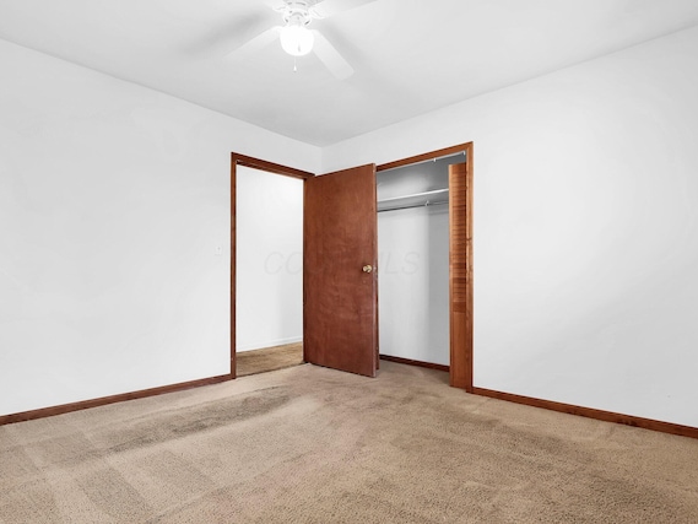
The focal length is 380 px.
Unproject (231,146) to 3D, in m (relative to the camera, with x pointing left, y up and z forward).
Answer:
(1.16, 1.13, 3.69)

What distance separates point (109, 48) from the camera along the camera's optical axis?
8.41ft

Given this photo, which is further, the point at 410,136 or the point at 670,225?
the point at 410,136

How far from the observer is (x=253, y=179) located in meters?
5.34

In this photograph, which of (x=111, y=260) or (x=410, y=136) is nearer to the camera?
(x=111, y=260)

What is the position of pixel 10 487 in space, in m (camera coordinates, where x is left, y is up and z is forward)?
(1.56, -1.04, 1.70)

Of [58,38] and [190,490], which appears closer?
[190,490]

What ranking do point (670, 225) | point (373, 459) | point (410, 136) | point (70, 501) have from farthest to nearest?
point (410, 136) → point (670, 225) → point (373, 459) → point (70, 501)

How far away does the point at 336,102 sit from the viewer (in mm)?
3389

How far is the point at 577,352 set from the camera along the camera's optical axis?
2.76 m

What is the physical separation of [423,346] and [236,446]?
8.76 feet

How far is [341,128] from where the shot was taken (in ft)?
13.2

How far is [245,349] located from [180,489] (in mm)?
3449

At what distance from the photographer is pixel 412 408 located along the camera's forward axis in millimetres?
2837

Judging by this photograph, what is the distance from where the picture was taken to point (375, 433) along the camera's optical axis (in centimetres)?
234

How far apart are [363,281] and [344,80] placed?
1.86 meters

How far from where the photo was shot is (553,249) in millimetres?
2885

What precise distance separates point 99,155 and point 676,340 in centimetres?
419

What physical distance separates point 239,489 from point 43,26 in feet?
9.68

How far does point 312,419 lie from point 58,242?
2.19 m

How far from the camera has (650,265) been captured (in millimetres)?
2504

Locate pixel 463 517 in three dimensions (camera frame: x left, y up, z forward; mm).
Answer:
(-455, -1018, 1518)

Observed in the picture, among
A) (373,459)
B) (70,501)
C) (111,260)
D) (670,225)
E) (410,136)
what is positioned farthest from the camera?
(410,136)
